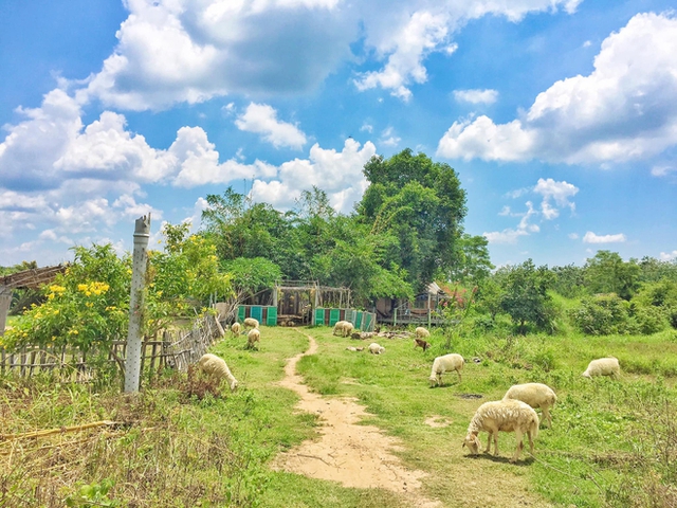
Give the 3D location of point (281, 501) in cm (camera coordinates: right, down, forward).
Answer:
(-73, 320, 572)

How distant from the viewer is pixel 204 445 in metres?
6.20

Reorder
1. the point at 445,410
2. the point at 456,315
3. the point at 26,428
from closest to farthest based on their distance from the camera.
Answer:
the point at 26,428, the point at 445,410, the point at 456,315

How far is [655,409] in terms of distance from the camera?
8.39 meters

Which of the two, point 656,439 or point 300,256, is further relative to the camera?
point 300,256

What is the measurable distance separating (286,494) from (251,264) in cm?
2418

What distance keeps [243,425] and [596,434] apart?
21.8ft

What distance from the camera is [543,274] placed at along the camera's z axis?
1227 inches

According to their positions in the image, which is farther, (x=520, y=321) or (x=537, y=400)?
(x=520, y=321)

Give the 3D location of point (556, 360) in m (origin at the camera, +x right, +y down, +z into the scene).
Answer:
(8.53, 4.15, 17.25)

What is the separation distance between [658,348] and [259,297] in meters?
22.7

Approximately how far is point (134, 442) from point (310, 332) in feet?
64.2

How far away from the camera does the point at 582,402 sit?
35.4 feet

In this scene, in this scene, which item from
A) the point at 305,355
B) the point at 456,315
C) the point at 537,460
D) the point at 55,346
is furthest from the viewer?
the point at 456,315

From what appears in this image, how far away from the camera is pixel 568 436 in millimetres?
8445

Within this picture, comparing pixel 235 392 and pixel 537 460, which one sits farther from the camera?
pixel 235 392

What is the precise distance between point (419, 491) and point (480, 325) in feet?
84.8

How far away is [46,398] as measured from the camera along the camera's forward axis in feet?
24.2

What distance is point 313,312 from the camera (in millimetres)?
27688

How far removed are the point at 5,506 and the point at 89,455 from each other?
1.32 metres

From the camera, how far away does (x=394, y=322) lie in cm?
3412

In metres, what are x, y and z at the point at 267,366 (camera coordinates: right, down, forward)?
(-2.35, 3.71, 14.57)

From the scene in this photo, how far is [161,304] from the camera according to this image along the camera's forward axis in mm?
8836
